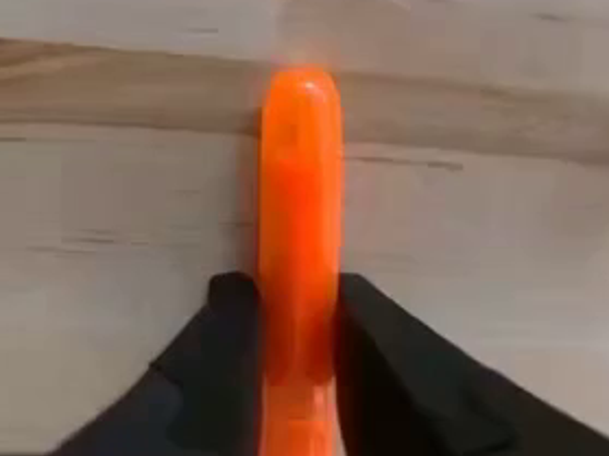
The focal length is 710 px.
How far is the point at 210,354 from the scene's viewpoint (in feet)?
0.26

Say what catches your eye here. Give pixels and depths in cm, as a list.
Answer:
- stubby orange marker [300, 241]: 9.7 cm

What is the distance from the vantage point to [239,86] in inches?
3.63

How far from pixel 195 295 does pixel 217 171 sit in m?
0.02

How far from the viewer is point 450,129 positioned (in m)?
0.10

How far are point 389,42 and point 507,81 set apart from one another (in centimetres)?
1.8

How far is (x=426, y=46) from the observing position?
0.307 feet

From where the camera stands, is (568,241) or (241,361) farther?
(568,241)

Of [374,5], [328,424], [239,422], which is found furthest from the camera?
[328,424]

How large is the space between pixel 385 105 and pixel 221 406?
0.160 ft

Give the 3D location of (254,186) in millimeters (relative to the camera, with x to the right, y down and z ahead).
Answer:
(-7, -6, 100)

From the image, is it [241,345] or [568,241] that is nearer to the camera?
[241,345]

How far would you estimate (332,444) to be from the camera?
120 millimetres

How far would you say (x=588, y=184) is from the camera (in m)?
0.11

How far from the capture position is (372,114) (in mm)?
97

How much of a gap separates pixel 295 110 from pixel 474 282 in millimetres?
43

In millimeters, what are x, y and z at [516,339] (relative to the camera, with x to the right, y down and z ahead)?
(35, 18, 122)

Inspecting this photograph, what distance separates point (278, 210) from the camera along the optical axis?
9.6 centimetres
